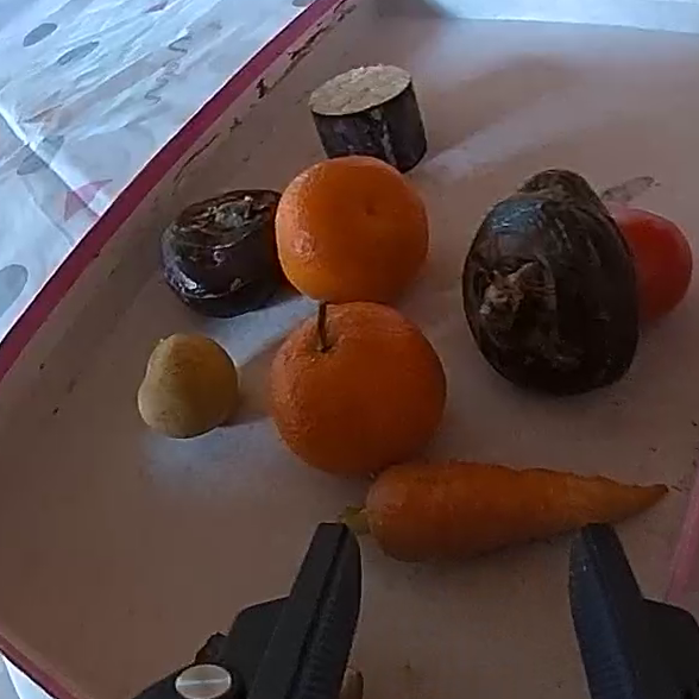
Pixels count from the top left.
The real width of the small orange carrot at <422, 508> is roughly 16 millimeters.
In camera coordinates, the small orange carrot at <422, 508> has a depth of 139 millimeters.
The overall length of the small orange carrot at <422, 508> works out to 58 millimeters.
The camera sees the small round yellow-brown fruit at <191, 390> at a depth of 168 millimeters.
